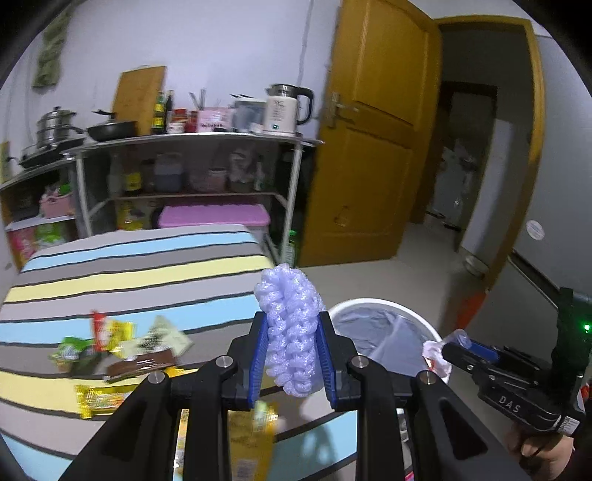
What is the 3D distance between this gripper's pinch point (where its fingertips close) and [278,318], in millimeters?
19

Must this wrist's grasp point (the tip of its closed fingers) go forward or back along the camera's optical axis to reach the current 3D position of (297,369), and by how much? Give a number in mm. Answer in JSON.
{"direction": "back", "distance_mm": 21}

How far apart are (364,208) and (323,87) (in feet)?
2.77

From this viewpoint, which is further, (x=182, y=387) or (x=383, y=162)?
(x=383, y=162)

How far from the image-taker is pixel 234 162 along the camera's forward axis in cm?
104.2

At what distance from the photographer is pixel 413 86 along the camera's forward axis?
0.94 m

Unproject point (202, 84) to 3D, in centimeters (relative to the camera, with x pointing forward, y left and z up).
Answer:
(93.0, 51.9, 99.2)

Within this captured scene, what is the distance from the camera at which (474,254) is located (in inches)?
76.27

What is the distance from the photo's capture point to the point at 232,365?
0.07 m

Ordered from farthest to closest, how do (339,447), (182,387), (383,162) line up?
(383,162) > (339,447) > (182,387)

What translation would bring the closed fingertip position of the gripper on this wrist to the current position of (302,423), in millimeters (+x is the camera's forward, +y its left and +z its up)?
(48, -9, -125)

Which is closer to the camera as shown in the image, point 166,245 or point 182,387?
point 182,387

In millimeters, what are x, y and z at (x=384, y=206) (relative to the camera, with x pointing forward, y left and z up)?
(1358, -590, 338)

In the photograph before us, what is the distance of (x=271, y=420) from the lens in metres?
0.17

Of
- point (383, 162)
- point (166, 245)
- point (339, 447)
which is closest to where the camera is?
point (339, 447)

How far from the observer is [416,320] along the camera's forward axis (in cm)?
39.3

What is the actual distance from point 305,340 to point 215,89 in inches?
55.26

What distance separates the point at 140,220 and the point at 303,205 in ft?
3.19

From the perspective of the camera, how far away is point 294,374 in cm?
11.0

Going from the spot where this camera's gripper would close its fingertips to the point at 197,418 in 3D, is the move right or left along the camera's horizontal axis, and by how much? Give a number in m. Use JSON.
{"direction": "left", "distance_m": 0.027}

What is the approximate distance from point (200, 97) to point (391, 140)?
3.483 ft

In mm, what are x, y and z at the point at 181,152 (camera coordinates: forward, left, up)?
(1077, 638, 603)

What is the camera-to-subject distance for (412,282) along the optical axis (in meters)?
1.42

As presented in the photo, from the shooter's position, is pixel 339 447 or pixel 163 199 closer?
pixel 339 447

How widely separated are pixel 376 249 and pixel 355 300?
3.941 feet

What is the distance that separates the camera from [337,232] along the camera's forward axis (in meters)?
1.32

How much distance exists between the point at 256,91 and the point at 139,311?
132.4cm
